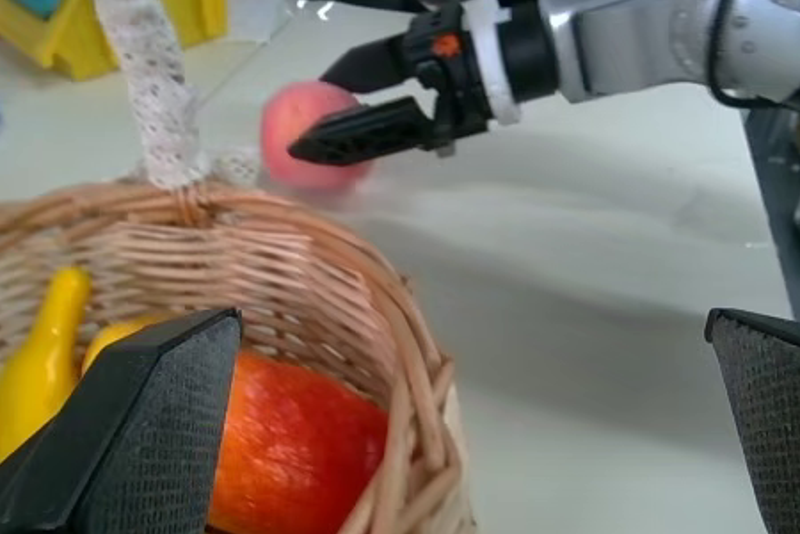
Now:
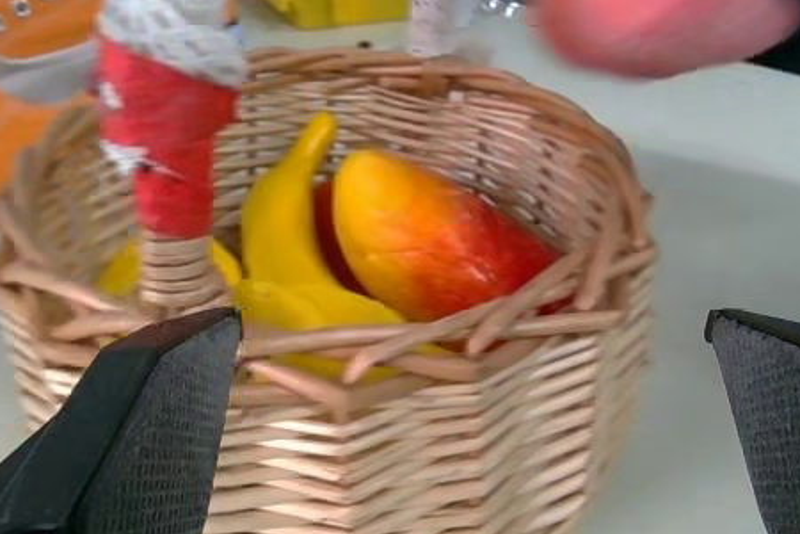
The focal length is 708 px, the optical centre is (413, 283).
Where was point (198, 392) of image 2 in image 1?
on the gripper
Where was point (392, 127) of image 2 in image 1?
[158, 261]
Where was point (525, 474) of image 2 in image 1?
out of view
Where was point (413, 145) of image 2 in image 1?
[189, 275]
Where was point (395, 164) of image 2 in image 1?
hidden
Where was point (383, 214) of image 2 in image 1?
hidden
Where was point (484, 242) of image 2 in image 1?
[277, 422]
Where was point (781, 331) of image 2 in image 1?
on the gripper
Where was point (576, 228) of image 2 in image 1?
[384, 372]
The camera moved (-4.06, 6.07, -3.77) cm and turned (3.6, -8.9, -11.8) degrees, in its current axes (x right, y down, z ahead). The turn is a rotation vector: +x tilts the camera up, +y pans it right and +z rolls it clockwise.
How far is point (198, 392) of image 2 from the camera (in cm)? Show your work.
Match in image 1: it moves with the camera, so can't triangulate
Depth by eye ≈ 8.6 cm
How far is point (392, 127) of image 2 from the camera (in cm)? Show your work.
Match in image 1: (158, 261)
Lens distortion: small
With the camera's turn undone = (158, 261) rotated by (-3.6, 8.9, 11.8) degrees = (281, 267)
Shift in y = 267 - 127 = 140 px
Pixels from centre = 267 - 283 = -16 px
Depth = (focal length × move down - pixels from centre × move ahead) / shift = (708 × 6.07 - (-16) × (-3.77)) / 140 = (4297.56 - 60.32) / 140 = 4237.24 / 140 = 30.3 cm
